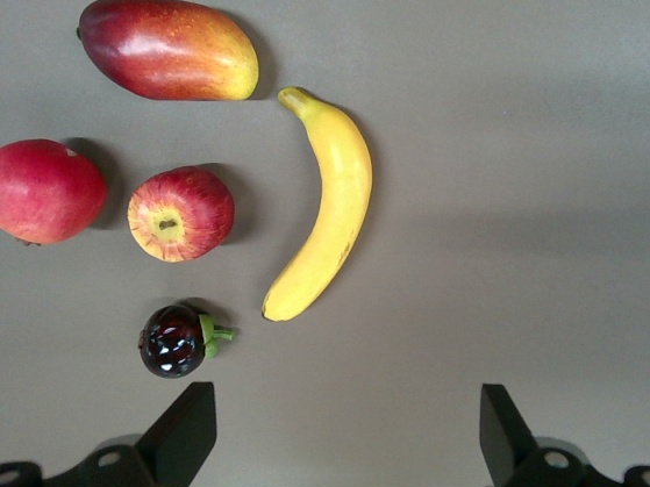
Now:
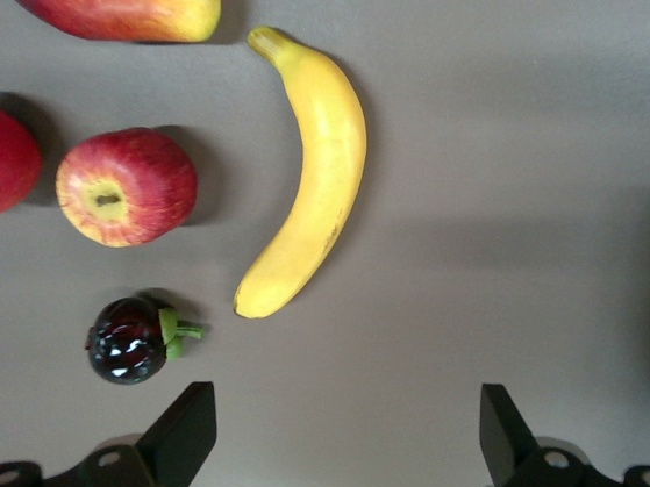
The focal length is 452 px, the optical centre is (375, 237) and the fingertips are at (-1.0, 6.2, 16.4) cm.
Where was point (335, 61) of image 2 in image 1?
[347, 113]
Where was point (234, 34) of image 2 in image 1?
[266, 91]
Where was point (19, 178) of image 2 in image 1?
[91, 207]
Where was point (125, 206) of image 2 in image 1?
[182, 229]
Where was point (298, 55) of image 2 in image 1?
[318, 109]
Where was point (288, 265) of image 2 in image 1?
[309, 276]
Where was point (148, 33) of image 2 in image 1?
[203, 95]
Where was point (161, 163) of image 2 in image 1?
[210, 195]
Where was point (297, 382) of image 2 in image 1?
[313, 377]
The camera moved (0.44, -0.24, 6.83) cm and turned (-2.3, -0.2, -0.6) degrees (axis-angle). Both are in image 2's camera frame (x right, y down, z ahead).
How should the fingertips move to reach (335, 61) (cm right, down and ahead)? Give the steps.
Match in image 1: (347, 113)
Lens distortion: small
Corrected for the turn = (347, 113) rotated by (2.3, 0.2, 0.6) degrees = (350, 93)
Shift in y = 93 − 61 = 32 px
Pixels from centre = 93 − 237 = -144 px
Depth = (focal length × move down − pixels from centre × move ahead) ÷ shift = (452 × (-0.24) − (-144) × 6.83) ÷ 32 = (-108.48 − (-983.52)) ÷ 32 = 875.04 ÷ 32 = 27.3 cm
Right of the camera ≈ -2.5 cm
Down from the camera ≈ -10.8 cm
Offset = (right, down, depth) − fingertips = (-2.5, -10.8, 27.3) − (-1.0, 6.2, 16.4) = (-1.5, -17.0, 10.9) cm
Between the fingers? no
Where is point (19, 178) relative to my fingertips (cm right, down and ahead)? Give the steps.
Match in image 1: (91, 207)
Lens distortion: small
Corrected for the turn = (91, 207) rotated by (2.3, 0.2, 0.6) degrees = (93, 186)
Shift in x = 93 − 19 = 74 px
Pixels from centre = 93 − 375 = -282 px
Depth = (focal length × move right − pixels from centre × move ahead) ÷ shift = (452 × 0.44 − (-282) × 6.83) ÷ 74 = (198.88 − (-1926.06)) ÷ 74 = 2124.94 ÷ 74 = 28.7 cm
Right of the camera ≈ -22.9 cm
Down from the camera ≈ -3.8 cm
Offset = (right, down, depth) − fingertips = (-22.9, -3.8, 28.7) − (-1.0, 6.2, 16.4) = (-21.9, -10.0, 12.3) cm
Between the fingers? no
